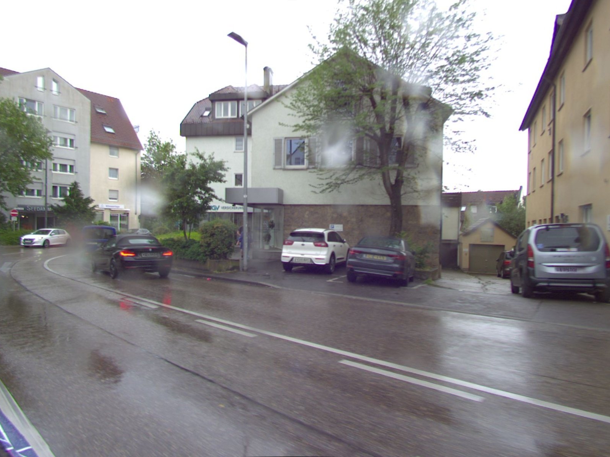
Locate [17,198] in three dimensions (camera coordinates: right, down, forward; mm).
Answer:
(-28130, -2881, 36420)

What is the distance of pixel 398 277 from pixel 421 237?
23.0 feet

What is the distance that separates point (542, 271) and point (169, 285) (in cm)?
991

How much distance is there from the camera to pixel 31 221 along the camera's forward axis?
39781mm

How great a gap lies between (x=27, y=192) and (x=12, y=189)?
804 cm

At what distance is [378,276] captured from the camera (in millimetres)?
10349

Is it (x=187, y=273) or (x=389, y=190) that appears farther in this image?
(x=389, y=190)

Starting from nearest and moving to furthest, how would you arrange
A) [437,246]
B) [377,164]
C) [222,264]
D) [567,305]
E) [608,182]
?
[567,305] → [608,182] → [222,264] → [377,164] → [437,246]

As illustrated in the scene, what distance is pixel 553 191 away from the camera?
1785cm

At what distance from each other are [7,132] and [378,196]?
29.6 m

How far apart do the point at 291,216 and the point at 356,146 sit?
4290 millimetres

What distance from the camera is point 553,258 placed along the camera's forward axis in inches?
360

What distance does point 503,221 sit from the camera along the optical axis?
34.2 meters

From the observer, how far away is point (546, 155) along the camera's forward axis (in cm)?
1984

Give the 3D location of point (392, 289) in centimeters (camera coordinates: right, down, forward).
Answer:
(233, 156, 1016)

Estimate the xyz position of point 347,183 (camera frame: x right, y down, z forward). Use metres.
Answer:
(1.91, -1.96, 17.22)

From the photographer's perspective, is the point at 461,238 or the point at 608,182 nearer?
the point at 608,182

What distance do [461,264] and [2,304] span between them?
28.9 meters

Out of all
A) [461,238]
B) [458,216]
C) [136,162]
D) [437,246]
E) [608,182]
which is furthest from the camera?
[136,162]

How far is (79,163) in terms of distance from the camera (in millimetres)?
40862

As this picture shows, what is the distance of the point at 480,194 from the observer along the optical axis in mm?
61968

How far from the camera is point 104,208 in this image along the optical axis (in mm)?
45433
